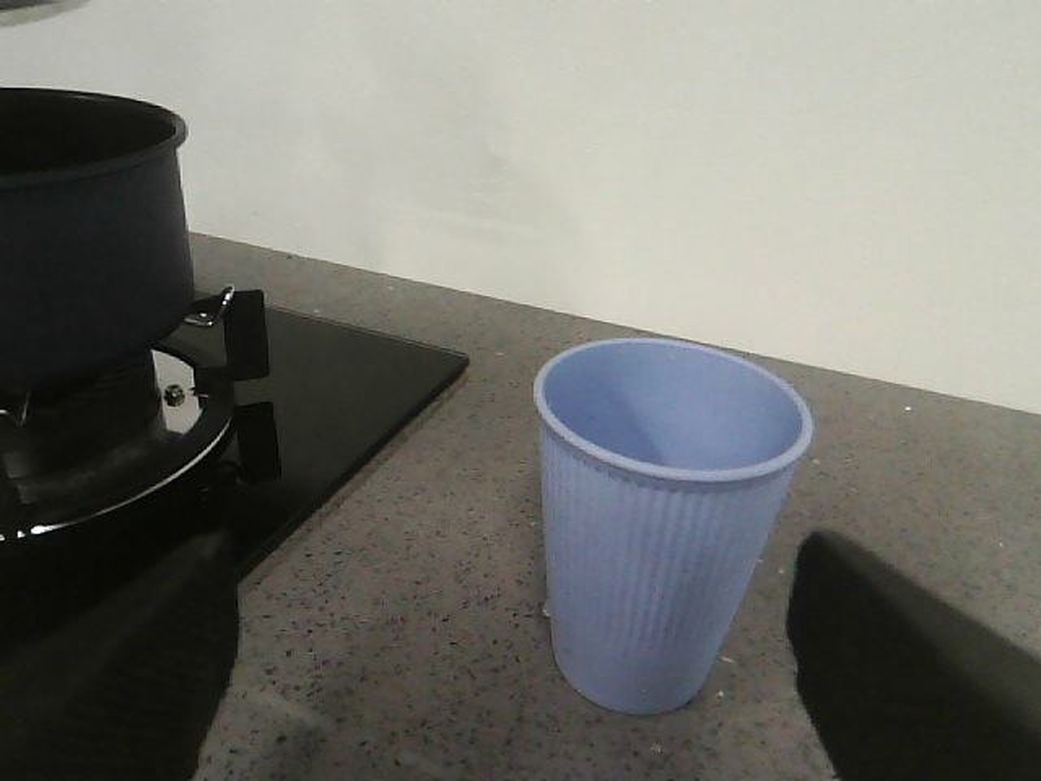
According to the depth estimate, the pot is 302 millimeters from the camera.
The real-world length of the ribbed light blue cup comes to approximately 120 millimeters.
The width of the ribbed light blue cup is 67 millimeters.
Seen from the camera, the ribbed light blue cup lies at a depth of 286 millimeters.
